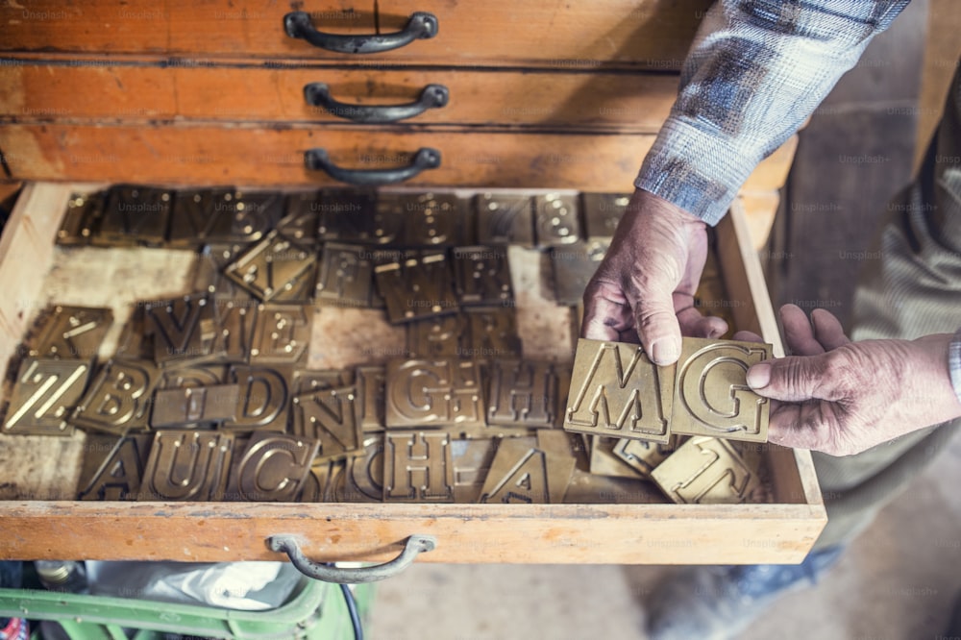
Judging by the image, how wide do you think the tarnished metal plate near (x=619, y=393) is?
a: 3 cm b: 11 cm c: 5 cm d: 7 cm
d
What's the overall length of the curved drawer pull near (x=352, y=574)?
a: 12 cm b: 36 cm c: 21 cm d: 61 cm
a
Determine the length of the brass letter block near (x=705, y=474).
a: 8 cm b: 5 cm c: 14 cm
a
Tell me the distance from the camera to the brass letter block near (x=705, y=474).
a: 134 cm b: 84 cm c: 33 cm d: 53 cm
b
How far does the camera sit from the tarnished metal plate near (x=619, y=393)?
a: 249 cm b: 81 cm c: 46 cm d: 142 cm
b
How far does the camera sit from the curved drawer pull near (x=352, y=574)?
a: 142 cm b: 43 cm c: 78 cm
c
